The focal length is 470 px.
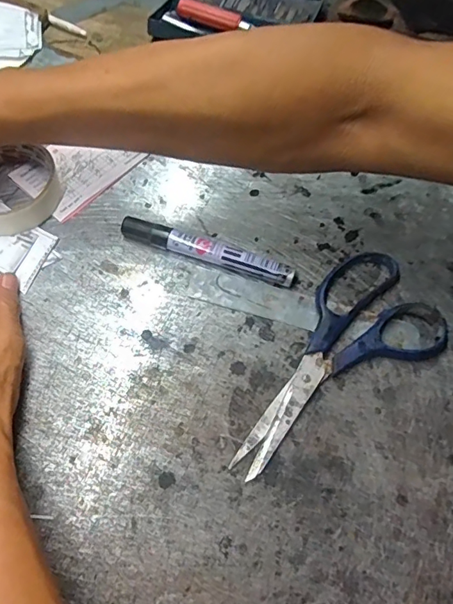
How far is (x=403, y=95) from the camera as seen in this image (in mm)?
250

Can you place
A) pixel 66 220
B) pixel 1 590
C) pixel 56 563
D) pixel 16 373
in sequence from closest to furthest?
pixel 1 590 → pixel 56 563 → pixel 16 373 → pixel 66 220

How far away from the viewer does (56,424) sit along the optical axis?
0.29 metres

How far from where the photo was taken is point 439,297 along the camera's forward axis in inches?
14.08

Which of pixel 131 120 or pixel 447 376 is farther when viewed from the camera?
pixel 447 376

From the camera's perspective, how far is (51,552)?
25.8 cm

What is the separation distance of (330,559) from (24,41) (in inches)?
19.94

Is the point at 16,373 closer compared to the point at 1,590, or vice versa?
the point at 1,590

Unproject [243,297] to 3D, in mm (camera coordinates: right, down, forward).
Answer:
(8, -2, 346)

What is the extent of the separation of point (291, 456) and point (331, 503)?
34 millimetres

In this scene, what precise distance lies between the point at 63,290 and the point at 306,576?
24.2cm

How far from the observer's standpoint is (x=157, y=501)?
278 mm

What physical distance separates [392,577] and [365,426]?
83 millimetres

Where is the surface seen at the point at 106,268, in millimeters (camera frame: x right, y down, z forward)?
(-94, -25, 349)

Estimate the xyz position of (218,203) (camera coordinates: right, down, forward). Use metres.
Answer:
(-0.011, -0.079, 0.387)

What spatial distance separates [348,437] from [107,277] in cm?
19.9

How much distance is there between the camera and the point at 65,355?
31.4 cm

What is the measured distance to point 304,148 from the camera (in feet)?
0.95

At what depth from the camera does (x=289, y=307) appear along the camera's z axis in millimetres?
346

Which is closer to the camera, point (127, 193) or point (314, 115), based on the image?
point (314, 115)

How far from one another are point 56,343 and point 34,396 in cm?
4.0

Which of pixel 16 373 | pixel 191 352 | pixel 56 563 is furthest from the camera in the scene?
pixel 191 352

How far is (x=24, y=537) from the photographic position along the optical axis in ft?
0.66
